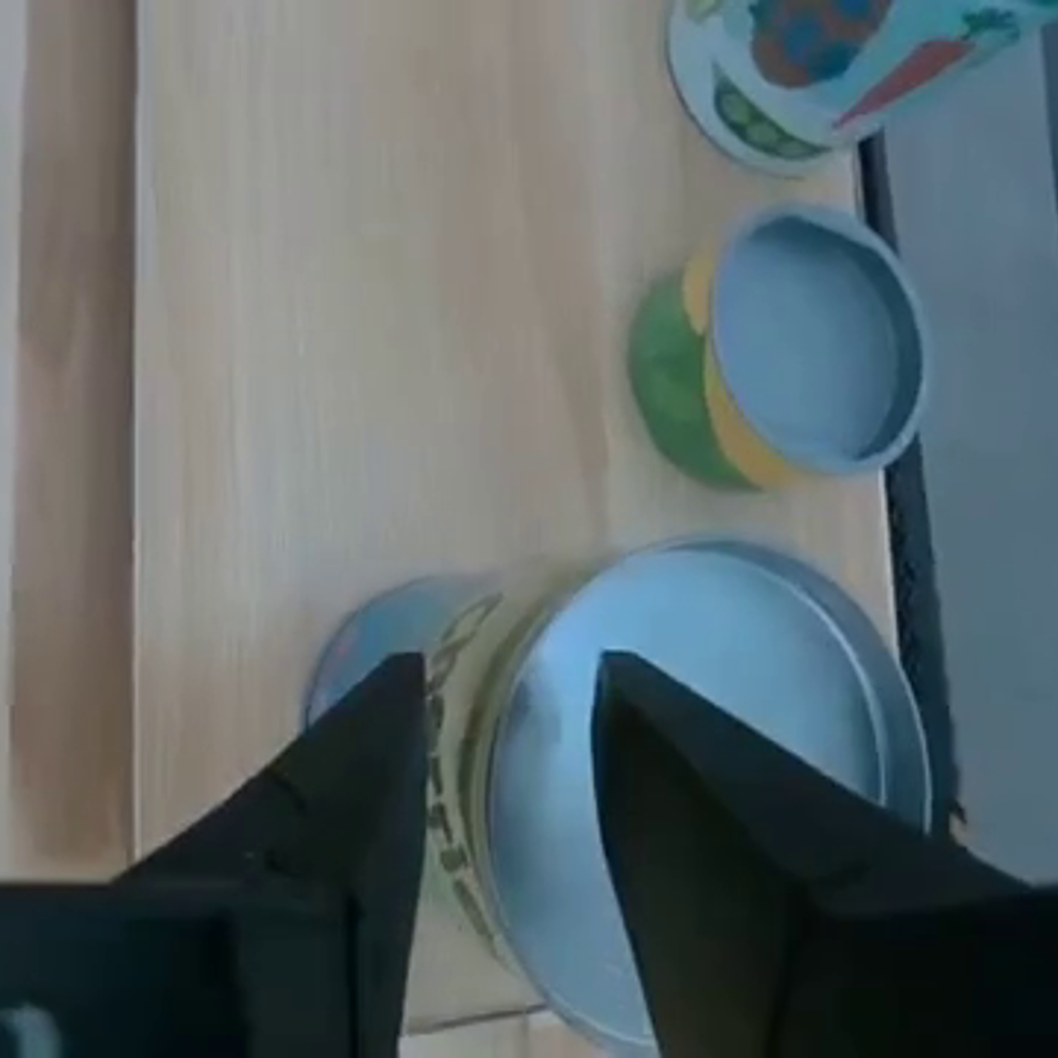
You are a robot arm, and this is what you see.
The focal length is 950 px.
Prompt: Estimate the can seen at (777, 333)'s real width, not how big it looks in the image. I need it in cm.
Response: ~7 centimeters.

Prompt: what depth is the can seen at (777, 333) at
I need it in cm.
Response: ~21 centimeters.

